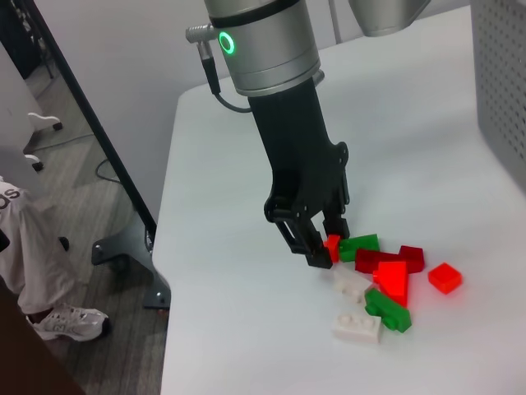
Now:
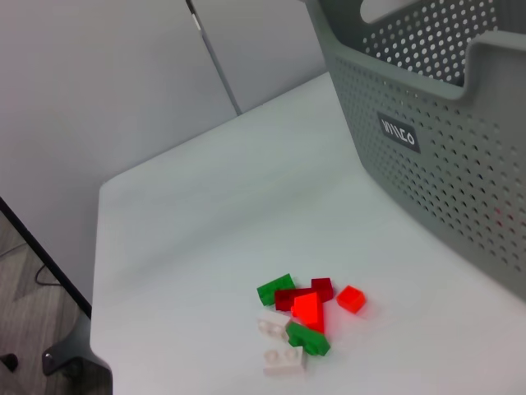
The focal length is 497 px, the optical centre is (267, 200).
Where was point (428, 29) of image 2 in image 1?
out of view
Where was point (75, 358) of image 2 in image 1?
[122, 255]
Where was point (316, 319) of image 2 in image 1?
[402, 292]
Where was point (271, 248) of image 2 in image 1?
[356, 200]
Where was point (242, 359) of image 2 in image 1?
[311, 312]
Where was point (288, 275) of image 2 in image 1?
[374, 235]
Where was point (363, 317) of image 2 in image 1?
[456, 299]
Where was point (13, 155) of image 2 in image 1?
[98, 47]
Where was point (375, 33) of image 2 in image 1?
out of view
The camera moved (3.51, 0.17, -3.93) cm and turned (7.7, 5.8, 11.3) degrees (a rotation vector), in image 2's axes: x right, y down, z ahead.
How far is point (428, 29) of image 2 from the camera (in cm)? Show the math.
In image 1: out of view, so can't triangulate
Depth ≈ 51.0 cm
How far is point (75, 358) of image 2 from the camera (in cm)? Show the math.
In image 1: (122, 255)
Lens distortion: small
With the camera's turn undone = (122, 255) rotated by (-7.7, -5.8, -11.3) degrees = (82, 362)
Shift in x = 82 - 75 = 7 px, too small to triangulate
Depth ≈ 151.9 cm
